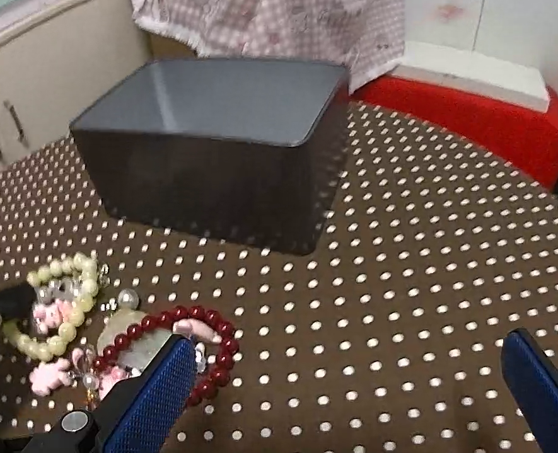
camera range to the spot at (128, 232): 23 centimetres
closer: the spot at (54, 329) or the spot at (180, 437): The spot at (180, 437)
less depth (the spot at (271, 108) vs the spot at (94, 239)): The spot at (271, 108)
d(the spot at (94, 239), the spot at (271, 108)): 14 centimetres
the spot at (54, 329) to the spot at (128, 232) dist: 8 centimetres
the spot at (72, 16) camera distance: 75 centimetres
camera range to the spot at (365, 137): 28 centimetres
